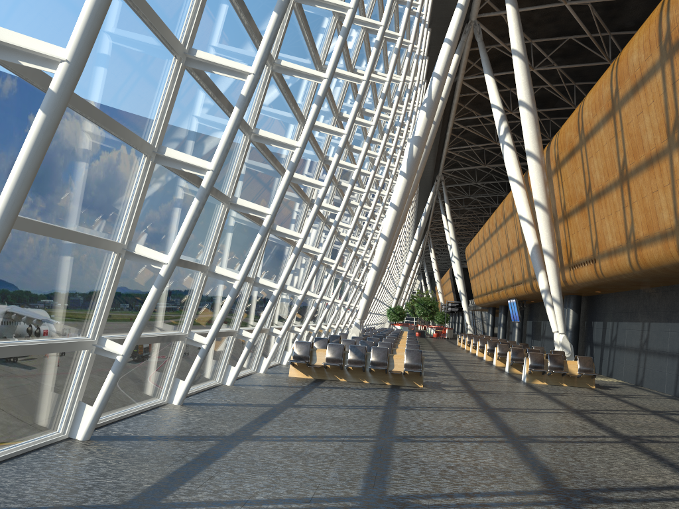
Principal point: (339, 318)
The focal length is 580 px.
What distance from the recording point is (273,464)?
605 cm

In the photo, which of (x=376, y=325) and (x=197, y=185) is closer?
(x=197, y=185)

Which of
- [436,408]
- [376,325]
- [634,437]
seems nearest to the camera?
[634,437]

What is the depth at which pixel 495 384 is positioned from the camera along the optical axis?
15.6 metres

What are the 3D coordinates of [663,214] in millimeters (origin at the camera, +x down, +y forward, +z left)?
(-2191, 12365, -6851)

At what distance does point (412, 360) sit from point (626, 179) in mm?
6667

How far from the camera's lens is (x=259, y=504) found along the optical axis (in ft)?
15.7

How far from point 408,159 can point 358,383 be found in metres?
9.79

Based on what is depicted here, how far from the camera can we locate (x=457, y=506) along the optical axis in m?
5.07

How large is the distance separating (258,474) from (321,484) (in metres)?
0.65

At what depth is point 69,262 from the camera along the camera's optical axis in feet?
18.7

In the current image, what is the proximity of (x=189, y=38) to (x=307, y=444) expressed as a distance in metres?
4.80

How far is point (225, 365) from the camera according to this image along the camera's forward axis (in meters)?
11.9

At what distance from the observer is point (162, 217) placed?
7261 millimetres

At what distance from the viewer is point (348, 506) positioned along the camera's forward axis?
16.0ft

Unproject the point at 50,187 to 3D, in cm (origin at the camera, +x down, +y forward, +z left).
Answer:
(-113, 508, 251)

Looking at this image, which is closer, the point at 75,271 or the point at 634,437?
the point at 75,271

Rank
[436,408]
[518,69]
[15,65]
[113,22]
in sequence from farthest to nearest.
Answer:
[518,69], [436,408], [113,22], [15,65]

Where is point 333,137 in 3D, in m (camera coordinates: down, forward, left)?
(-4.62, 14.95, 0.16)

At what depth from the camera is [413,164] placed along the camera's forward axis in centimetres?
2031

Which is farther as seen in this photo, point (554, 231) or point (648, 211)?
point (554, 231)

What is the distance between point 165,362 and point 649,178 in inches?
425

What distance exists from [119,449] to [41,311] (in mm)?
1687
